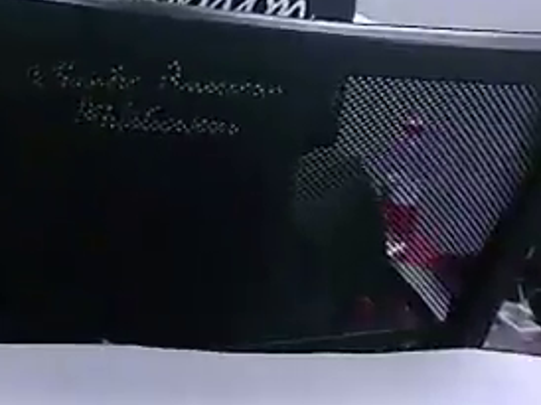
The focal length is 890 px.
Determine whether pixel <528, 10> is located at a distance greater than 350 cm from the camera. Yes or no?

No

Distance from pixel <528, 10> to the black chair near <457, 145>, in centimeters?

175.1

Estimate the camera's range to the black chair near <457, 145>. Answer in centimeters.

61.7

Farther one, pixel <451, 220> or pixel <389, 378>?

pixel <451, 220>

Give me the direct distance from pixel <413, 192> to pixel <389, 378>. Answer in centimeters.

15.7

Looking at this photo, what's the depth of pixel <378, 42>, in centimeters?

53.0

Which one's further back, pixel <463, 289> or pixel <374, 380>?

pixel <463, 289>

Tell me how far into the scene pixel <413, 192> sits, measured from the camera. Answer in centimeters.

64.0

